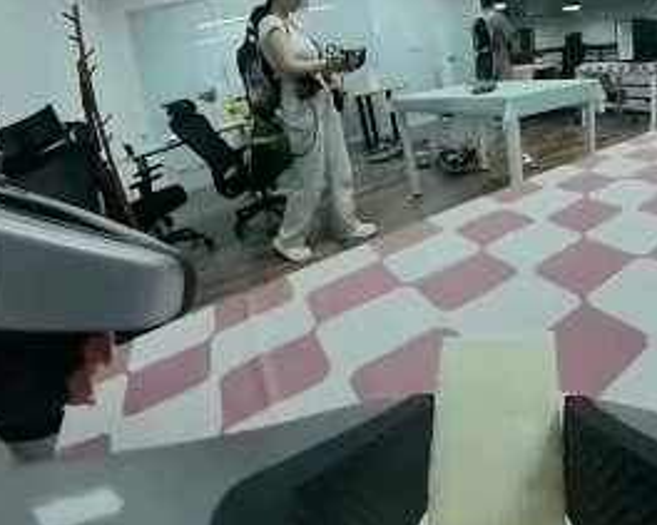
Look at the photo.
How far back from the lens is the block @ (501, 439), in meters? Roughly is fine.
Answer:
0.10 m
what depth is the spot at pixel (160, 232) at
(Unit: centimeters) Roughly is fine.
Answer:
312 cm
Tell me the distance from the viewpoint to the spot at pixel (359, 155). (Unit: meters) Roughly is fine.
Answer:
4.71 m
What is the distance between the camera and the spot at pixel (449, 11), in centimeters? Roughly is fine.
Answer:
490 cm
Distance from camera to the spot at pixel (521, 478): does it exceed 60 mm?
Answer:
yes
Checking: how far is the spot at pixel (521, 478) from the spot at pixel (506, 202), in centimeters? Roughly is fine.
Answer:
42 cm
